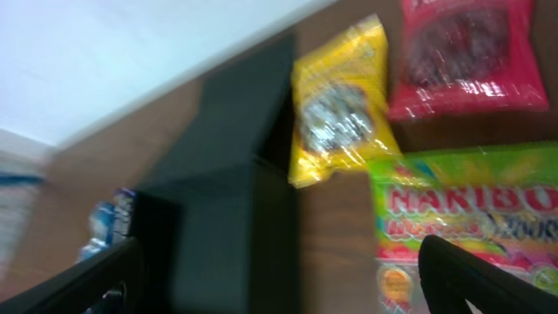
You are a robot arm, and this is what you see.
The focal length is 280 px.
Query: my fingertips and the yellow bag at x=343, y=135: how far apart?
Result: 190 mm.
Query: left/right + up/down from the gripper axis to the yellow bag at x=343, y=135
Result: Right 62 mm / down 22 mm.
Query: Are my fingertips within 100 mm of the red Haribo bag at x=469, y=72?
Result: Nope.
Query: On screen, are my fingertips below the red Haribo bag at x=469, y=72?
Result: Yep.
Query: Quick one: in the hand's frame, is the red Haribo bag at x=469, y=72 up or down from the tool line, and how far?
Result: Up 39 mm.
